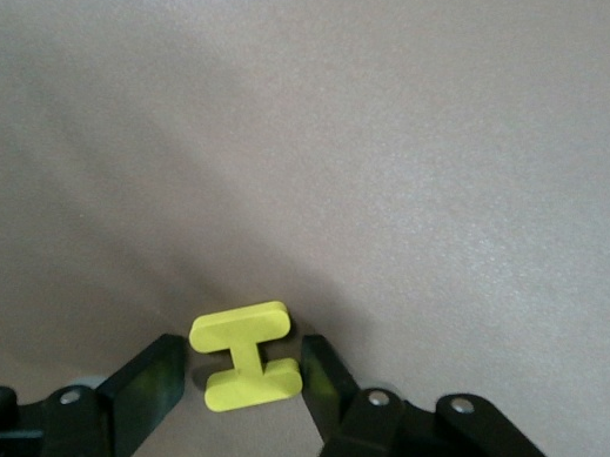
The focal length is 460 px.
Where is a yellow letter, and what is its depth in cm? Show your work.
Location: (245, 357)
Endpoints: (235, 309), (255, 405)
Size in pixels = √((255 - 235)² + (405 - 309)²) = 98 px
Physical size ≈ 3.1 cm
Distance = focal length × physical size / size in pixels = 460 × 3.1 / 98 = 14.6 cm
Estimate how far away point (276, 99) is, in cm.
14.1
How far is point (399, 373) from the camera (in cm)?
15.2
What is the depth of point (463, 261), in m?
0.15
